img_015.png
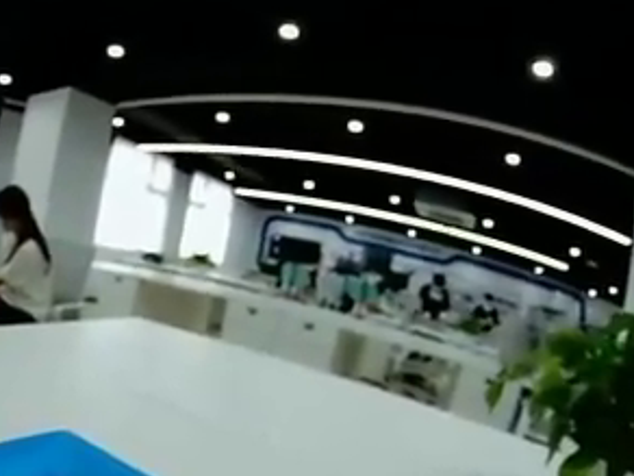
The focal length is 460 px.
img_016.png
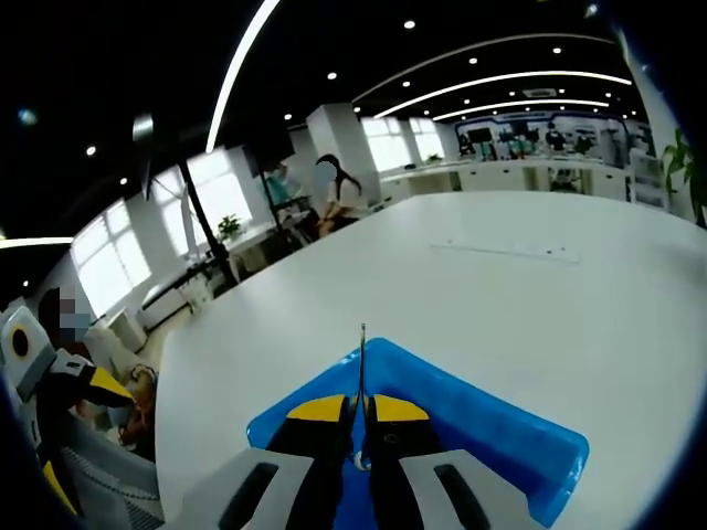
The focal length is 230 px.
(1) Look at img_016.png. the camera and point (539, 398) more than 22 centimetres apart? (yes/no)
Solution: no
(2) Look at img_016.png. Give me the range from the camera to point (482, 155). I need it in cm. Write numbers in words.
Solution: four hundred twelve centimetres
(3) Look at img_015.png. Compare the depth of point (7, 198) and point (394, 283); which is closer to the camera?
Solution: point (7, 198)
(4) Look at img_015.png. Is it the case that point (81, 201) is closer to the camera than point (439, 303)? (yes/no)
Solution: yes
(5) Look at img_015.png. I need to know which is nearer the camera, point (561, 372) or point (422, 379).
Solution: point (561, 372)
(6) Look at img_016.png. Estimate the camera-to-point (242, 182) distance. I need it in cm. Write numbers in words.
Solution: three hundred sixty-four centimetres
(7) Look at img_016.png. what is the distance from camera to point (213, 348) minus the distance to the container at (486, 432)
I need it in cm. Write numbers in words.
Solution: twenty-four centimetres
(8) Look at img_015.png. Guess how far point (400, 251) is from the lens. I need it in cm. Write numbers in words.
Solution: five hundred fifty-three centimetres
